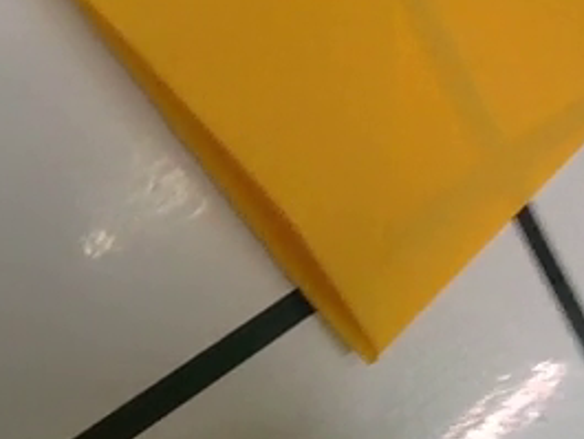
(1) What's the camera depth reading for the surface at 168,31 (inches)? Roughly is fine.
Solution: 4 inches.
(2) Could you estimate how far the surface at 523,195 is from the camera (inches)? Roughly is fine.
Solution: 5 inches.
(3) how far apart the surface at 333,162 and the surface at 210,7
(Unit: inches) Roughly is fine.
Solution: 1 inch.
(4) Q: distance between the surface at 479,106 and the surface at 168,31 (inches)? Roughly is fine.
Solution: 2 inches.
